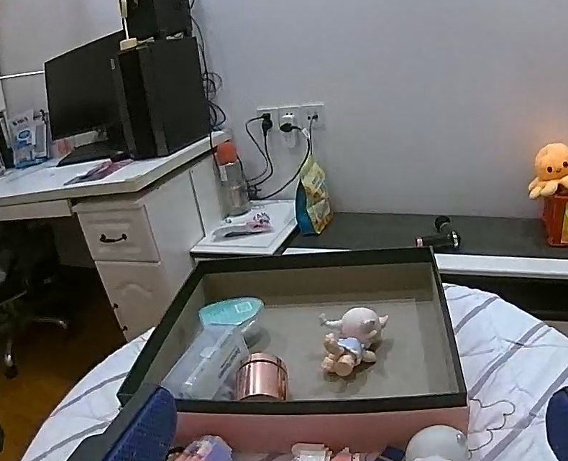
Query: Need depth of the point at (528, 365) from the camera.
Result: 346 mm
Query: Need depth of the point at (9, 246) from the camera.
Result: 1687 mm
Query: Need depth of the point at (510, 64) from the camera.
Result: 1159 mm
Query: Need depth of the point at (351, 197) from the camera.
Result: 1543 mm
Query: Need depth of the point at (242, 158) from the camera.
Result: 1640 mm
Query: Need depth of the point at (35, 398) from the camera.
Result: 1466 mm
